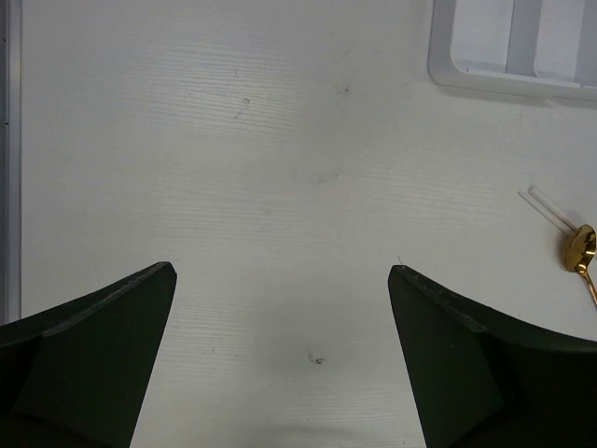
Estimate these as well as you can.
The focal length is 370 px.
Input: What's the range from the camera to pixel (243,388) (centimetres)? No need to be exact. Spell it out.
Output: thirty-seven centimetres
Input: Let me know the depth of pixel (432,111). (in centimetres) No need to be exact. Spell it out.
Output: thirty-seven centimetres
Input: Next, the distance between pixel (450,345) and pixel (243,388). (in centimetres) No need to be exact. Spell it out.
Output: thirty-three centimetres
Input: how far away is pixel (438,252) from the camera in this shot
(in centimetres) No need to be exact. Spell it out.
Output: thirty-nine centimetres
